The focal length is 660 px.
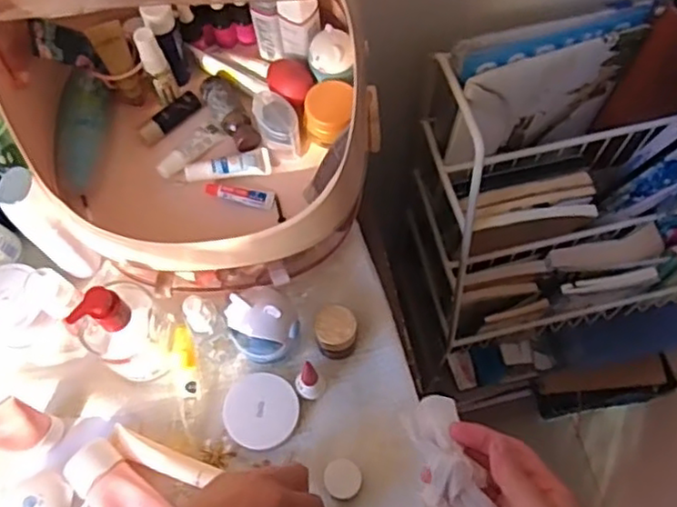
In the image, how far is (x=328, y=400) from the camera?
25.79 inches

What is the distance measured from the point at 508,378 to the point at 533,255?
0.961 ft

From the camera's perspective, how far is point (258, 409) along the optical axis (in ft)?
2.08

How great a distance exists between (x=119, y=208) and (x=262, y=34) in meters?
0.21

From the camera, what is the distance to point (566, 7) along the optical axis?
0.86 m

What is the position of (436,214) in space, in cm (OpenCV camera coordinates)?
(14.1, -5.6, 95.6)

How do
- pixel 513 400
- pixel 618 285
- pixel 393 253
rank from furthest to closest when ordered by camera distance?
1. pixel 513 400
2. pixel 393 253
3. pixel 618 285

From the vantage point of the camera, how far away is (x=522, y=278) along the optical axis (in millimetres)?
969

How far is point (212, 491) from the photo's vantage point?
1.665 ft

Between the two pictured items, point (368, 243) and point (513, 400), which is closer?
point (368, 243)

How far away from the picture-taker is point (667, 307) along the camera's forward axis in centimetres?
113.4

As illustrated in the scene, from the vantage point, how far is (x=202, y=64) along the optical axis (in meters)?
0.65

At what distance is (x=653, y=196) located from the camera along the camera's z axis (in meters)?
0.89

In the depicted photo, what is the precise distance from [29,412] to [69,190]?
20.0cm

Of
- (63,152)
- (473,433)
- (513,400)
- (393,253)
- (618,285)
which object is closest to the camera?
(473,433)

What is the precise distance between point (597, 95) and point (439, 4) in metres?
0.24

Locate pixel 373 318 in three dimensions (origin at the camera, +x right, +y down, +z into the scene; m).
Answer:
(0.036, 0.066, 0.677)

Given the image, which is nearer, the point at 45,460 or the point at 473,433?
the point at 473,433

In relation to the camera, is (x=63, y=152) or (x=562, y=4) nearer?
(x=63, y=152)

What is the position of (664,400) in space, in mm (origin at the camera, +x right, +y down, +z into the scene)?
(674, 304, 1374)

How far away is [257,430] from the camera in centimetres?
63.6

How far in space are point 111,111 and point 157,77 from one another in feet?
0.22

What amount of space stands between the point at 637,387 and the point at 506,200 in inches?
26.50
